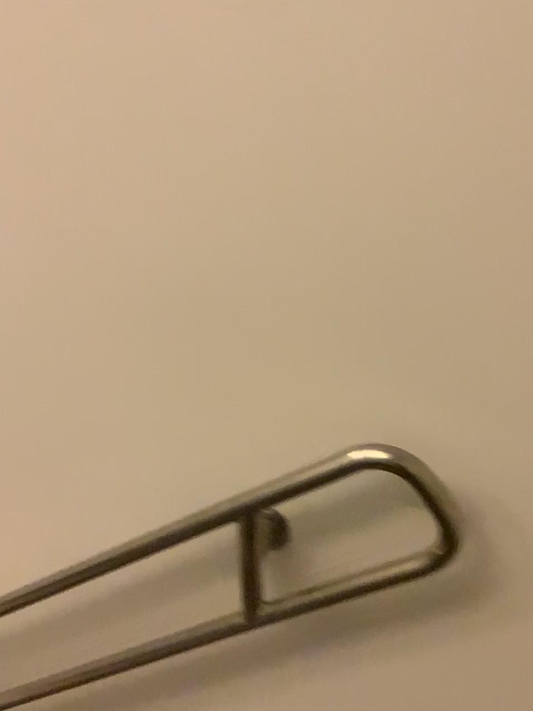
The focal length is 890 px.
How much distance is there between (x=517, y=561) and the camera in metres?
1.19

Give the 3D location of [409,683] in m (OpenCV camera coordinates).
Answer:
(0.22, 0.51, 1.37)

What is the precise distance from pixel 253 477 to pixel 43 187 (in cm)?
50

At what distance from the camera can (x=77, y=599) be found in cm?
158

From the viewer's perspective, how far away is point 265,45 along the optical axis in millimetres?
1017

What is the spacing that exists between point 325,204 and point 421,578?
56cm

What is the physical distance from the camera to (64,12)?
1092 mm

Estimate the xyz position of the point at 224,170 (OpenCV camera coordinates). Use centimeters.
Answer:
(-5, -23, 111)

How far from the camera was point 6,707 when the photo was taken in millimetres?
1810

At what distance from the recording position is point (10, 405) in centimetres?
143

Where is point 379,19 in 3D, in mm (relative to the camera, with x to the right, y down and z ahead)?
(120, -356, 957)

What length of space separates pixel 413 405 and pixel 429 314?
5.3 inches

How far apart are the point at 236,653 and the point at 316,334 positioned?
0.64 metres

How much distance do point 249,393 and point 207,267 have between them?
7.3 inches

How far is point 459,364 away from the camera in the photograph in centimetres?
110

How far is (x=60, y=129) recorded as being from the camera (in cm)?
117

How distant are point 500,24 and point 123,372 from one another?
27.5 inches

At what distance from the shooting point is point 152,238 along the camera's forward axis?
3.90 feet
